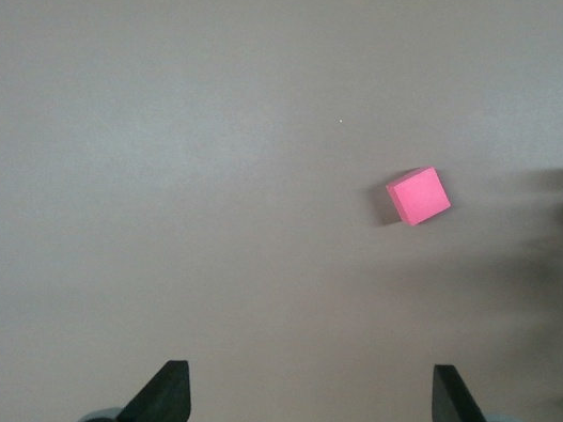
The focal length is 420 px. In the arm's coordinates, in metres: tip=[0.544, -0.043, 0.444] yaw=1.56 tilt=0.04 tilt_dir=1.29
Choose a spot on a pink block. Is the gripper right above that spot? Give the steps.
Pink block: pixel (418, 194)
Spot straight below the gripper: (318, 243)
Error right in the picture ≈ 0.133 m
Error up in the picture ≈ 0.069 m
Picture right, in the arm's axes = (cos(yaw), sin(yaw)) = (cos(1.56), sin(1.56)) = (0.011, 1.000)
Picture up, in the arm's axes = (-sin(yaw), cos(yaw)) = (-1.000, 0.011)
Move = error right * picture right + error up * picture up = 0.133 * (0.011, 1.000) + 0.069 * (-1.000, 0.011) = (-0.068, 0.134) m
Goal = tip + move = (0.544, -0.043) + (-0.068, 0.134) = (0.476, 0.091) m
Distance to move = sqrt((-0.068)^2 + 0.134^2) = 0.150 m
Lined up (within 0.02 m)? 0.150 >= 0.02, so no
